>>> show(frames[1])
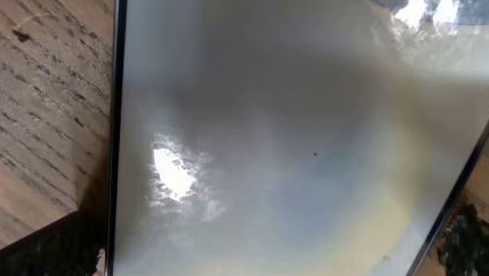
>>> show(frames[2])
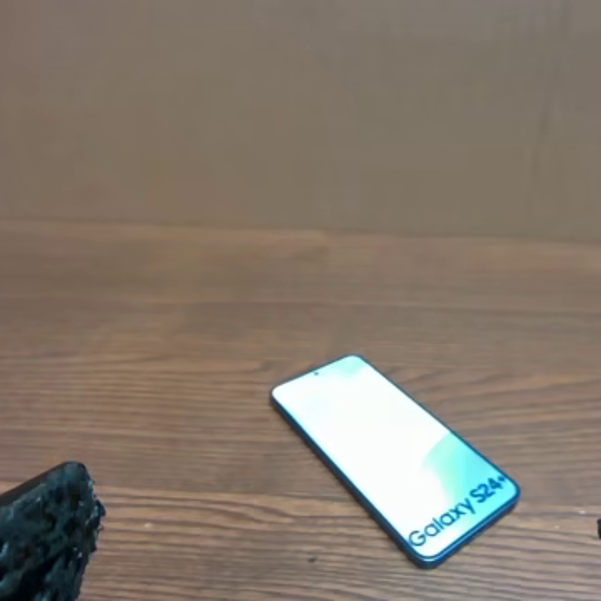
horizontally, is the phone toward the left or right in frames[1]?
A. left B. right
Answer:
B
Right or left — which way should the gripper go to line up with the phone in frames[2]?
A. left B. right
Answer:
B
